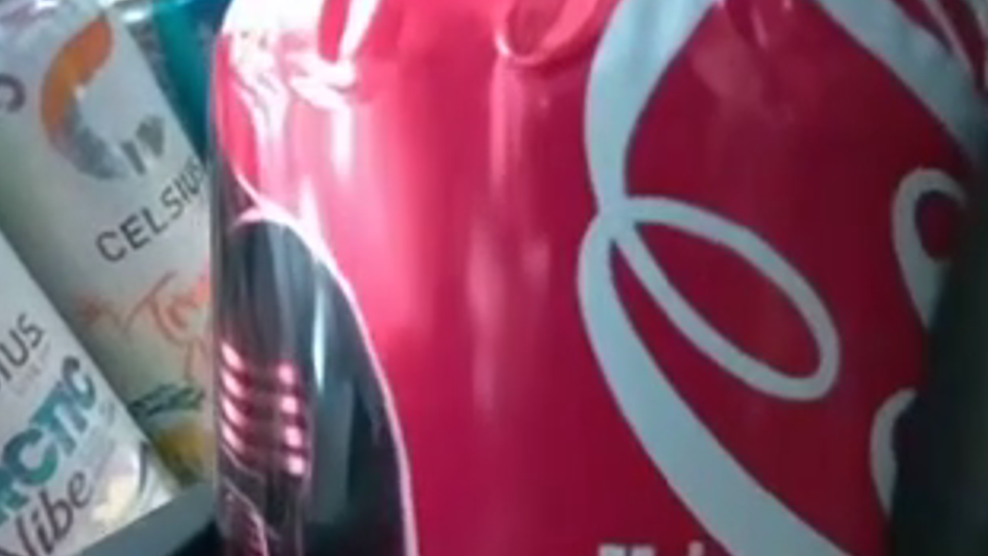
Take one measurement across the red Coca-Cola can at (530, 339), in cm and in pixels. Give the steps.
Physical span ≈ 5.1 cm
Opposite edges: (220, 339), (922, 339)
Apparent span = 922 - 220 = 702 px
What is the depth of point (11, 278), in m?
0.202
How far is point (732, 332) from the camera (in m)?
0.066
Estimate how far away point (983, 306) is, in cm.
6.0
